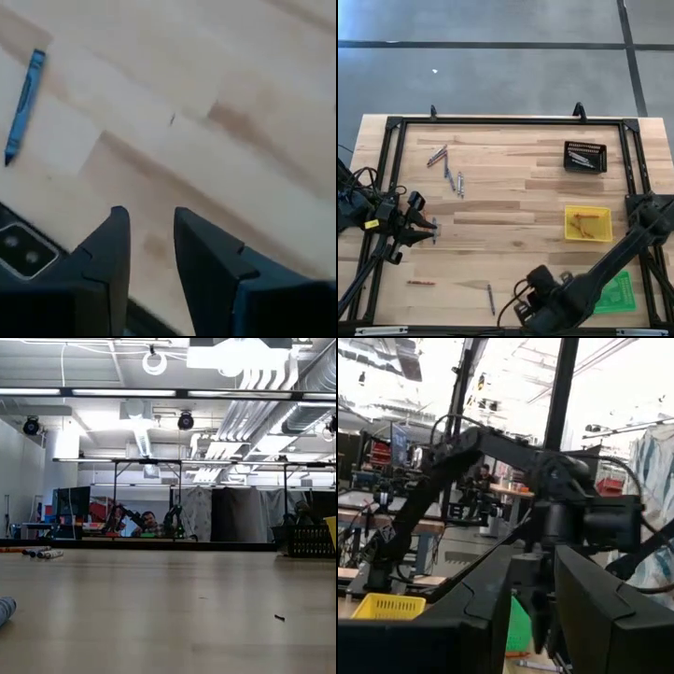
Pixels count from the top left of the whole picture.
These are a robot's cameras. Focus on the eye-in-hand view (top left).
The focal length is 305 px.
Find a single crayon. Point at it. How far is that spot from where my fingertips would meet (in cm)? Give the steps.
Where the fingertips would meet: pixel (155, 220), depth ≈ 10.9 cm
Single crayon: pixel (24, 104), depth ≈ 22.8 cm
Ahead = object depth − fingertip depth = 22.8 − 10.9 = 11.9 cm
Right of the fingertips ≈ -8.7 cm
Down from the fingertips ≈ -6.6 cm
Distance = √(ahead² + right² + down²) = √(11.9² + (-8.7)² + (-6.6)²) = 16.2 cm
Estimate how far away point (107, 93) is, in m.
0.218
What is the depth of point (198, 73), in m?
0.203
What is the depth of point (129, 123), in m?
0.216
